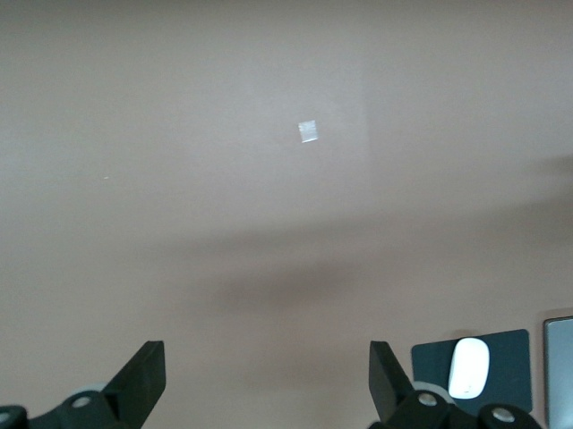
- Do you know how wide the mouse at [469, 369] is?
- ~0.065 meters
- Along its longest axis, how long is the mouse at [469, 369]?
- ~0.110 meters
